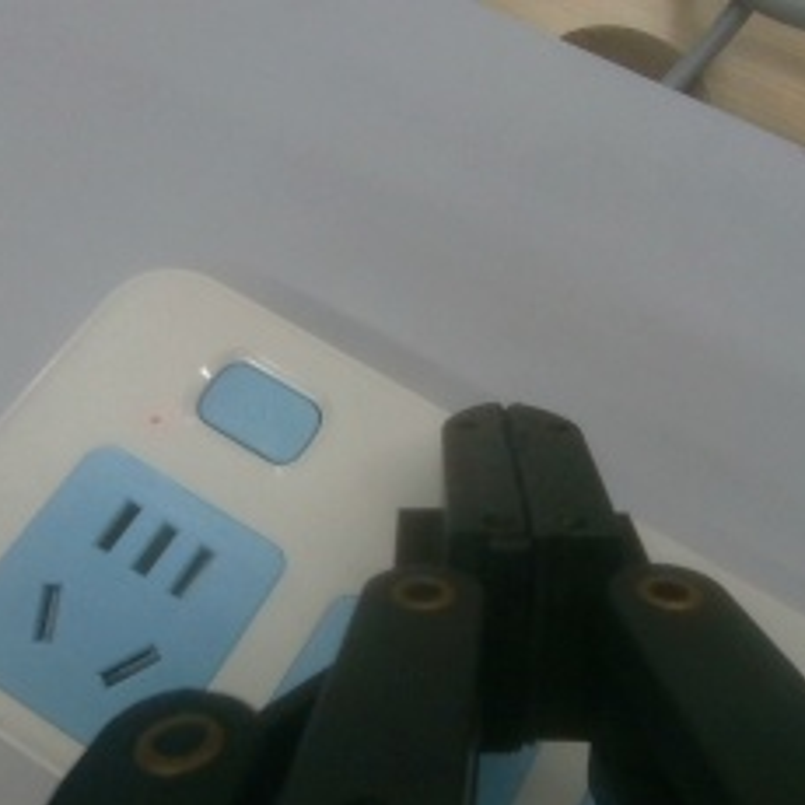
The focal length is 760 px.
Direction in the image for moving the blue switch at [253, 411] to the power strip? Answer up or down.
Down

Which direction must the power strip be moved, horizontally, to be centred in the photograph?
Right

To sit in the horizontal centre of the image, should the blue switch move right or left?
Right

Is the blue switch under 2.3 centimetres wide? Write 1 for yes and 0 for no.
1

